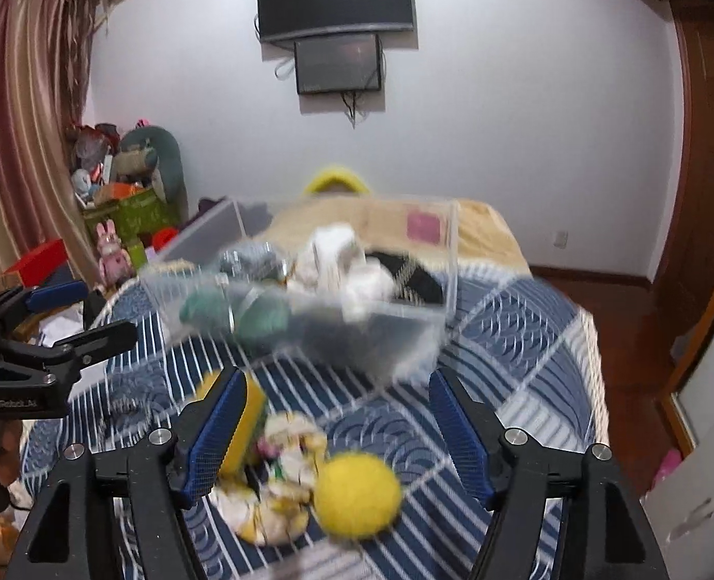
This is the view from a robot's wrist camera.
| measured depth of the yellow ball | 13 cm |
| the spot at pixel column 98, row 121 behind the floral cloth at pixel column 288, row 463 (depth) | 125 cm |
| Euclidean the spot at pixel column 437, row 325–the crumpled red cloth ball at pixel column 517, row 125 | No crumpled red cloth ball visible |
